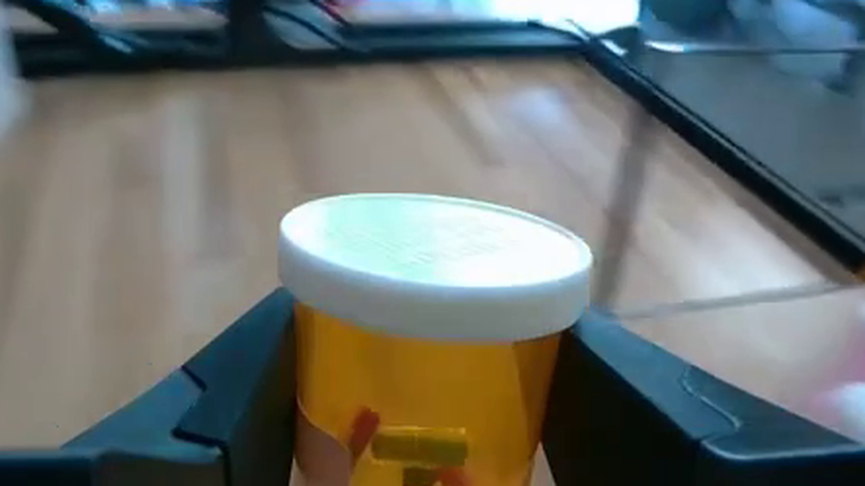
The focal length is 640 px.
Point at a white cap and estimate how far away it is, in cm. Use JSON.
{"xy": [424, 266], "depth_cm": 8.0}
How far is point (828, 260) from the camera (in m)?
0.453
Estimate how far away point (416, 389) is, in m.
0.081
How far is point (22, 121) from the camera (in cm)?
52.0
